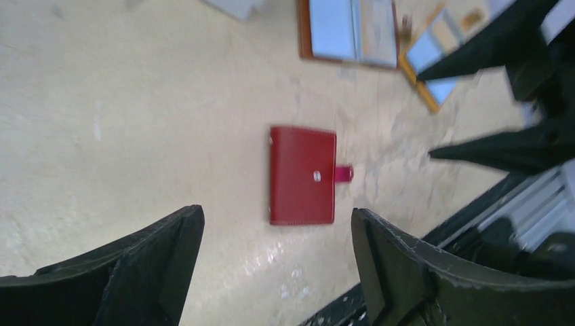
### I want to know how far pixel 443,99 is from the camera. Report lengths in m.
0.433 m

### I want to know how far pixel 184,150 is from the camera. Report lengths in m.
0.285 m

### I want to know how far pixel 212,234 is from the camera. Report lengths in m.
0.290 m

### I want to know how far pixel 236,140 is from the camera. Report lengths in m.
0.308 m

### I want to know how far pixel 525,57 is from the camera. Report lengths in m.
0.226 m

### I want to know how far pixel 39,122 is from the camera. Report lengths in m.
0.240 m

